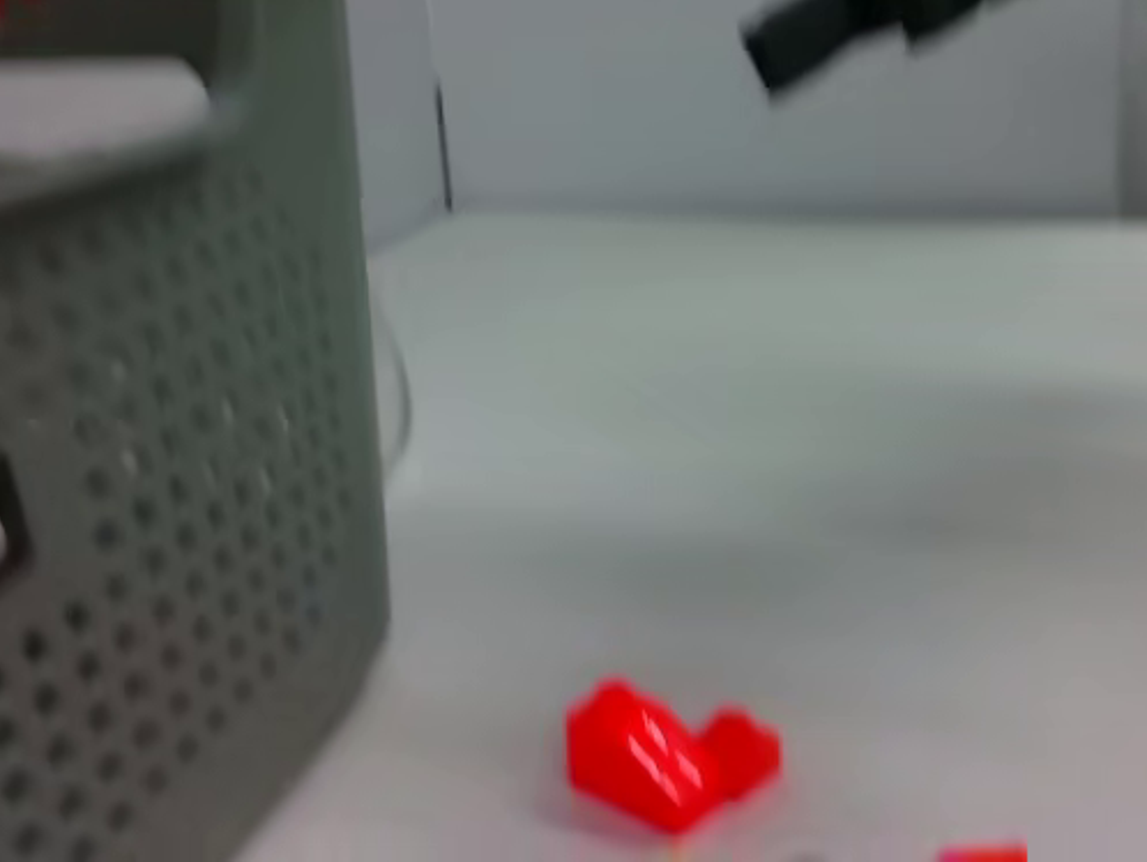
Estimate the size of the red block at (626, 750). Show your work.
Physical size ≈ 3.7 cm
Edge pixels: (567, 717), (719, 804)
Size in pixels = √((719 - 567)² + (804 - 717)²) = 175 px
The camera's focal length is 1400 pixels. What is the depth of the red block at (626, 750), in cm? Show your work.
Depth = focal length × physical size / size in pixels = 1400 × 3.7 / 175 = 29.6 cm
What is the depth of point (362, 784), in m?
0.323
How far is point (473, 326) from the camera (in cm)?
65.8
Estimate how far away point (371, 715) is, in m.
0.349
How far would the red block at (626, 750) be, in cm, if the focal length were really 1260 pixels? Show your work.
Depth = focal length × physical size / size in pixels = 1260 × 3.7 / 175 = 26.6 cm
